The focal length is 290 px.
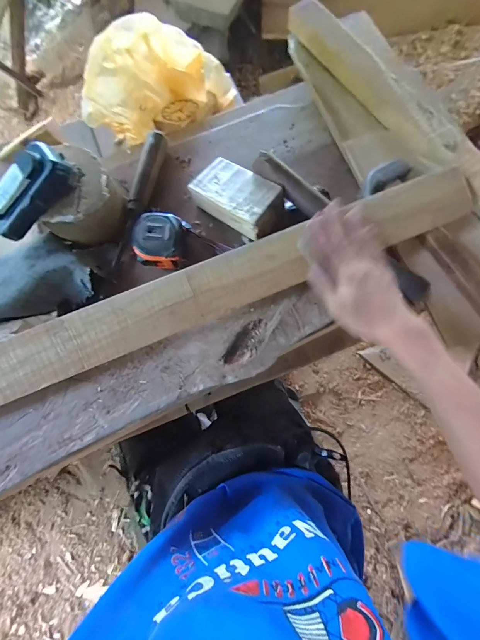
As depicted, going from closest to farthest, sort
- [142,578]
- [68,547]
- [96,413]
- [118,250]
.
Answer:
[142,578] < [96,413] < [118,250] < [68,547]

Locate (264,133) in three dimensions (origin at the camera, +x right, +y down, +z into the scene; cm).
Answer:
(3.6, -27.8, 44.0)

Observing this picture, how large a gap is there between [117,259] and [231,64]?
1482 mm

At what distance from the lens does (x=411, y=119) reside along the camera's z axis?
1.304 feet

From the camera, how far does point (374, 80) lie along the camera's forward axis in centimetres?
42.2

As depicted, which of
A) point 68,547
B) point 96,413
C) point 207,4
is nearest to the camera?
point 96,413

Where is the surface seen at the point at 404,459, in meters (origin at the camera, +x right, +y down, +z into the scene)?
(0.563, 0.478, 1.010)

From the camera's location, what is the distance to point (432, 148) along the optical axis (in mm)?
382

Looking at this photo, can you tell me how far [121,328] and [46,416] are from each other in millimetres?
128

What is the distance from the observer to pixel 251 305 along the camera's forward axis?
1.140 ft

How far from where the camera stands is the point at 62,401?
0.327 m

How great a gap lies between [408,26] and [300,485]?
2212 mm

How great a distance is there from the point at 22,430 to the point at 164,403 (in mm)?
155

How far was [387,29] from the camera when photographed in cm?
152.1

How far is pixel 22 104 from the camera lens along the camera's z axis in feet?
5.695

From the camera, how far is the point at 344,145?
1.394 feet

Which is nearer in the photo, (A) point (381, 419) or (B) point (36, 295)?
(B) point (36, 295)

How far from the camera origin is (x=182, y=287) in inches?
12.78

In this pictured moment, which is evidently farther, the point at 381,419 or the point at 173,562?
the point at 381,419

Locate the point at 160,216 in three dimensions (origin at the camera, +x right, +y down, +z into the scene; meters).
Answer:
(-0.099, -0.128, 0.364)

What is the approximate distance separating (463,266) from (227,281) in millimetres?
285

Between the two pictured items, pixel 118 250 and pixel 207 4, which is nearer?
pixel 118 250

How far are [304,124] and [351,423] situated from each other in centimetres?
95.0
